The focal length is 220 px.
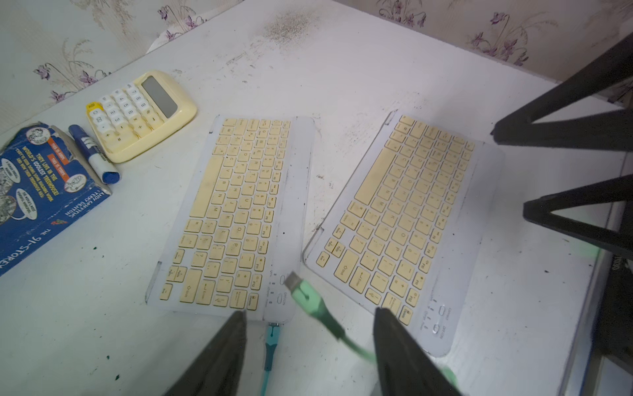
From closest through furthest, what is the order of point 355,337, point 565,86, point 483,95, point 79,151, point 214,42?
point 565,86 < point 355,337 < point 79,151 < point 483,95 < point 214,42

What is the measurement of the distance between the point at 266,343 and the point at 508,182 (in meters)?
0.31

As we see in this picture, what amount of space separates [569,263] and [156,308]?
1.333 feet

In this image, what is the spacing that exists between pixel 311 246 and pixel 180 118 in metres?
0.25

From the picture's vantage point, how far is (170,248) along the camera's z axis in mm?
241

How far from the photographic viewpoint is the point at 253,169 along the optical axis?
0.919ft

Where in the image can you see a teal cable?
[271, 343]

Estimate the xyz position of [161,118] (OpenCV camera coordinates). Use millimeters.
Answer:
(-207, -98, 303)

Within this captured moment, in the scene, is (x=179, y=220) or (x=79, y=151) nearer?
(x=179, y=220)

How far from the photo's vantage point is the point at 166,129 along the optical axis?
12.02 inches

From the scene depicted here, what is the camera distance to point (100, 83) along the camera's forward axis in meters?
0.39

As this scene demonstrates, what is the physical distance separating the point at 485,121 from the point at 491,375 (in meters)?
0.28

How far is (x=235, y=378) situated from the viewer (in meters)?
0.08

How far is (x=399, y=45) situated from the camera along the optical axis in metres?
0.39

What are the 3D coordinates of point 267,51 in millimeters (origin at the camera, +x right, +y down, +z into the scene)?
(-82, -245, 405)

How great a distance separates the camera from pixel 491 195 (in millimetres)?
250

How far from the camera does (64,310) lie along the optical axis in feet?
0.72

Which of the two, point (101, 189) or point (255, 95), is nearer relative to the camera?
point (101, 189)
